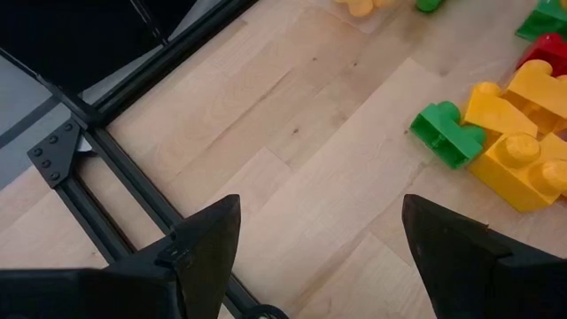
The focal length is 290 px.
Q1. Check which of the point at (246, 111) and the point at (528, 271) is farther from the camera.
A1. The point at (246, 111).

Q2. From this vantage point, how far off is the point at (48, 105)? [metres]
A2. 1.418 m.

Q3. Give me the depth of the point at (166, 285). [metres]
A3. 0.059 m.

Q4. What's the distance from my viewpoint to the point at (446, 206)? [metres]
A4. 0.278 m.

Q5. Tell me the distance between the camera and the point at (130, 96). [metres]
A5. 0.348 m.

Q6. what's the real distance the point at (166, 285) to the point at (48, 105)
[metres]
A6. 1.816 m.

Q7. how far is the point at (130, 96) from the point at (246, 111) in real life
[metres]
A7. 0.146 m.

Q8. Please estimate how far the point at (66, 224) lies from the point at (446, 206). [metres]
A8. 0.393 m.

